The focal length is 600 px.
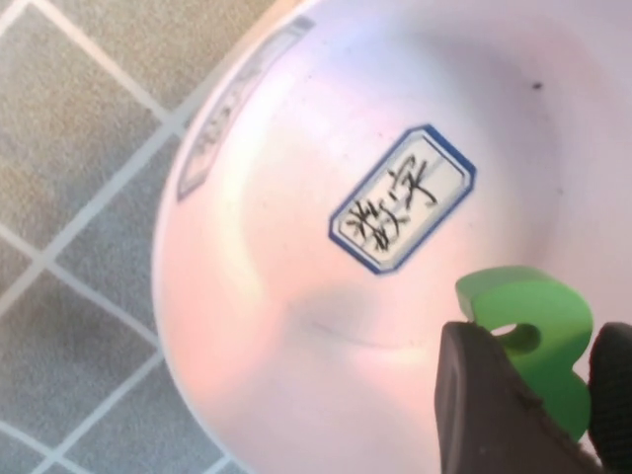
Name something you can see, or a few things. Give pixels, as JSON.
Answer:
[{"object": "pink bowl", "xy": [248, 327]}]

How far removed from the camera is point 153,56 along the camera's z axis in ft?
0.500

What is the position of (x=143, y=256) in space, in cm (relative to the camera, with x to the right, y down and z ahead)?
(-5.0, 0.4, 17.1)

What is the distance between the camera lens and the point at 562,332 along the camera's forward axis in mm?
118

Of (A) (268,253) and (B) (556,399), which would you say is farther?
(A) (268,253)

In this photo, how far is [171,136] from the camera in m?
0.160

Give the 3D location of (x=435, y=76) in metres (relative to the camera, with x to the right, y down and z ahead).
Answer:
(0.032, -0.045, 0.162)

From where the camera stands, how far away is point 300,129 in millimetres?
163

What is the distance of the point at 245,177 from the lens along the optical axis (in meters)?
0.165

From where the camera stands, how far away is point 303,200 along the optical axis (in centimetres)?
17.1

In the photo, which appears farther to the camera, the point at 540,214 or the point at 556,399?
the point at 540,214

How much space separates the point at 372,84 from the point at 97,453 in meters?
0.142

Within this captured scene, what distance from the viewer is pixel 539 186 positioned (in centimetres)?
17.5

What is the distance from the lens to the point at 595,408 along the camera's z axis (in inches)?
4.58

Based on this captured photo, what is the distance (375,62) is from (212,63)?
0.139 feet

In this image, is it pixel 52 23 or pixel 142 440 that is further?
pixel 142 440

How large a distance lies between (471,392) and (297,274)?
97mm

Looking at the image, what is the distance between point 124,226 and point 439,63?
0.097 m
